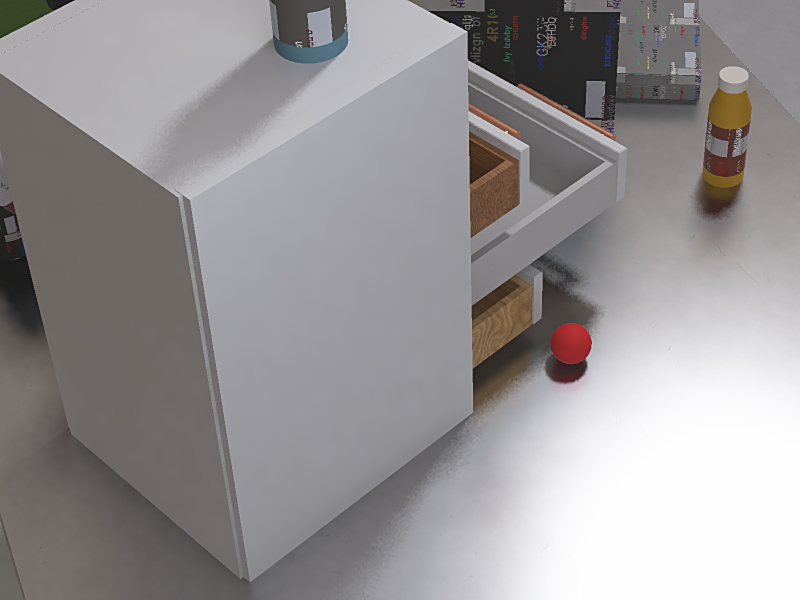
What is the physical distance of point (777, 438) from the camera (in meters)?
1.62

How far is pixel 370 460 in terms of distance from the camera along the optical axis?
157.3 cm

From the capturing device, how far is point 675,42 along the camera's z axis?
202.9 cm

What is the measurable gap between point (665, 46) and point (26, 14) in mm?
906

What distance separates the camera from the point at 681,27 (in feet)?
6.73

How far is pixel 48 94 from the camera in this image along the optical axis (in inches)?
52.37

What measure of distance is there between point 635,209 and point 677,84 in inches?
7.97

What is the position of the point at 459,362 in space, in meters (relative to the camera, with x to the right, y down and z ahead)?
(0.054, 0.057, 1.601)

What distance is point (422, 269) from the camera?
1.48 meters

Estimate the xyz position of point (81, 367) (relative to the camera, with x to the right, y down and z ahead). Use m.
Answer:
(-0.281, 0.059, 1.552)

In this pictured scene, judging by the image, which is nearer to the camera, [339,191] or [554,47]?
[339,191]

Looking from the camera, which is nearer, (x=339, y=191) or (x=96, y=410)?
(x=339, y=191)

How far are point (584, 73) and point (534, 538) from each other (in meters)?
0.58

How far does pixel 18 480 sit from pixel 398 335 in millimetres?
394

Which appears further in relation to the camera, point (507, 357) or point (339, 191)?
point (507, 357)

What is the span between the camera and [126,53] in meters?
1.36

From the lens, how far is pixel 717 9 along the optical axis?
12.101ft

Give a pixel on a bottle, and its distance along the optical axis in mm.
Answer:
(727, 129), 1836 mm
